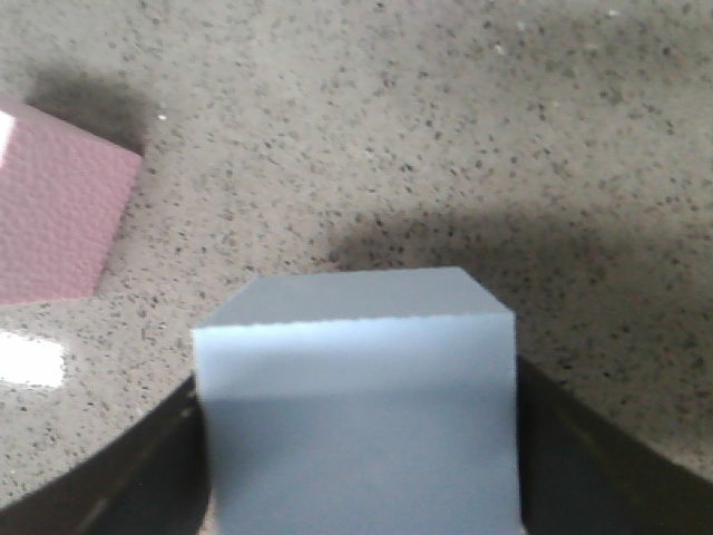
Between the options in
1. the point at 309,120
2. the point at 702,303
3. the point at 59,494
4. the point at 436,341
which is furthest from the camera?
the point at 309,120

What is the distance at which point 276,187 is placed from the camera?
20.0cm

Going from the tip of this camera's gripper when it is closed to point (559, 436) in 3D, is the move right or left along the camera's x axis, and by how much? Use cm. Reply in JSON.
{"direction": "right", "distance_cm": 2.9}

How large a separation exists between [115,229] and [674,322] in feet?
0.65

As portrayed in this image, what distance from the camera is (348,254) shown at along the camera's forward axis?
7.62 inches

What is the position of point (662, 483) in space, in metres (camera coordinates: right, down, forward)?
(0.039, 0.029, 0.069)

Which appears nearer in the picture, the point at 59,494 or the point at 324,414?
the point at 59,494

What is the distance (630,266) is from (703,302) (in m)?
0.02

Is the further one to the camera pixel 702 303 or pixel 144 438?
pixel 702 303

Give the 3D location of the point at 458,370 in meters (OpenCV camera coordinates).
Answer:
(0.018, 0.020, 0.093)

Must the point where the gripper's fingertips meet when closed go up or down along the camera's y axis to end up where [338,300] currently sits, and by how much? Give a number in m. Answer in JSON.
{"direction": "up", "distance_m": 0.023}

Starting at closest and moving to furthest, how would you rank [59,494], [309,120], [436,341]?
[59,494] < [436,341] < [309,120]

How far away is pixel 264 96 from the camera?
202mm

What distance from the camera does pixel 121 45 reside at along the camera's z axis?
215 mm

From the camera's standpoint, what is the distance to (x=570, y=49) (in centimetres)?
17.8

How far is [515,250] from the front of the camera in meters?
0.18

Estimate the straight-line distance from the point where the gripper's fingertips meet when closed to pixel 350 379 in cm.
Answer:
2.6

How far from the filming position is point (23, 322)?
22.5 cm

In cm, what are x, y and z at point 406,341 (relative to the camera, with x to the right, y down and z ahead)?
(0.9, 1.5, 9.2)

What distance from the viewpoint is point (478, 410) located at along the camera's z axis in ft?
0.31

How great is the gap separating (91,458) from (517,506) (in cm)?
7.0

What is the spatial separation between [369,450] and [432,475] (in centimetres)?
1.2

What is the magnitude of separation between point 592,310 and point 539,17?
9.6 cm

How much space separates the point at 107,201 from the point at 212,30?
0.245ft

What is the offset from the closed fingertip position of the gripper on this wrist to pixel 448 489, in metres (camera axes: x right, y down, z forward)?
(0.013, 0.008, -0.022)

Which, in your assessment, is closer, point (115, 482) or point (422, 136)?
point (115, 482)

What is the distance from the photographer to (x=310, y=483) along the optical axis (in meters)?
0.10
